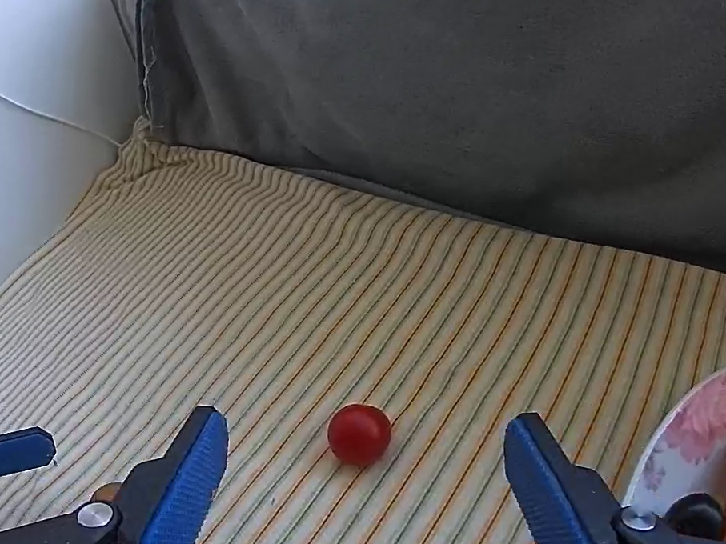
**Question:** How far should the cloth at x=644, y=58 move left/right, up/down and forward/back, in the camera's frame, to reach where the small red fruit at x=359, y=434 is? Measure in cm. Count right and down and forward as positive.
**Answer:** (-11.6, +15.0, +2.4)

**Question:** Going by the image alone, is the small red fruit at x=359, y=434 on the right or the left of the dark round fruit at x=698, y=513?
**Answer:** left

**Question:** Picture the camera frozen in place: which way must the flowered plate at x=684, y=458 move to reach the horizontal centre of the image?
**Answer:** left

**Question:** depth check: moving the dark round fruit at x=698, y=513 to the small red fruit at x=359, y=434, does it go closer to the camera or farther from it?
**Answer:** farther

